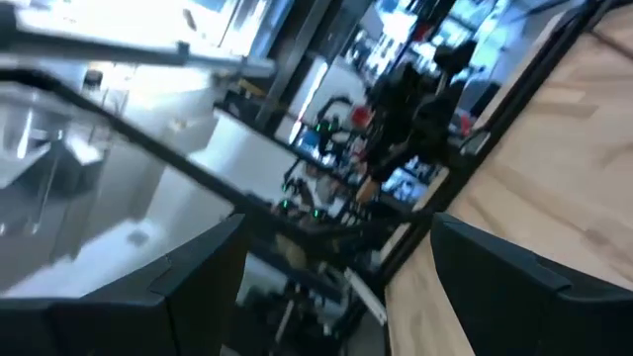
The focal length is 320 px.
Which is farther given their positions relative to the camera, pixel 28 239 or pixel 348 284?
pixel 28 239

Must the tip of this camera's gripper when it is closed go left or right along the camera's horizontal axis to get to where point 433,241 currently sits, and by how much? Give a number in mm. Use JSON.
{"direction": "right", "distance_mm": 29}

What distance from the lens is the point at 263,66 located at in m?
4.848

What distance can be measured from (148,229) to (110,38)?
2363 mm

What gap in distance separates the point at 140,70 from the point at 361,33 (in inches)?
113.28

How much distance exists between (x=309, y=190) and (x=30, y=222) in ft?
9.104

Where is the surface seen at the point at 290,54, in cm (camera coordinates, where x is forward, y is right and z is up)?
(491.5, -37.8, 186.7)

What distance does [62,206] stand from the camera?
10.849 feet

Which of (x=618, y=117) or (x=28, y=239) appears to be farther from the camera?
(x=28, y=239)

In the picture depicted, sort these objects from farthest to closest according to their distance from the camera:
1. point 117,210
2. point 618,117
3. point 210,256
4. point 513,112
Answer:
point 117,210
point 513,112
point 618,117
point 210,256

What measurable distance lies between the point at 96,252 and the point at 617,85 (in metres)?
4.469

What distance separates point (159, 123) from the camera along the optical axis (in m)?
3.857

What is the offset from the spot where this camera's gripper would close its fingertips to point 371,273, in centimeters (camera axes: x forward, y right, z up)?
(80.4, 15.1, -25.9)

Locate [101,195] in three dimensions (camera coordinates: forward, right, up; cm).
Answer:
(370.0, -248.7, -22.1)

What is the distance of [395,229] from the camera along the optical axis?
109.7cm

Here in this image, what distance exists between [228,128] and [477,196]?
4.125m

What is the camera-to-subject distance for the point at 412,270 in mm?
796

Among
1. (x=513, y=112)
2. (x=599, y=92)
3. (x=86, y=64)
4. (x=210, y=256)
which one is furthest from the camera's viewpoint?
(x=86, y=64)

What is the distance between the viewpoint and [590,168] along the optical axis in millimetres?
437

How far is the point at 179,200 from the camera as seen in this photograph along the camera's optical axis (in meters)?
4.199

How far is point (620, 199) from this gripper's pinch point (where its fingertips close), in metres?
0.435

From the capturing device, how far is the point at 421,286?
2.317 ft

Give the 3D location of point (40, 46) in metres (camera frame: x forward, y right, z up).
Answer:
(2.188, -1.897, 0.893)

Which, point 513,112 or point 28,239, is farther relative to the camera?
point 28,239

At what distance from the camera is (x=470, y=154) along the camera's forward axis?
0.772 meters

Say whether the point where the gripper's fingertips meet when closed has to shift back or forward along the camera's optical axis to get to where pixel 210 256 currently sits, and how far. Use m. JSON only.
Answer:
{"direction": "back", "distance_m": 0.034}

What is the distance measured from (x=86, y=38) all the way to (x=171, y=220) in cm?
235.1
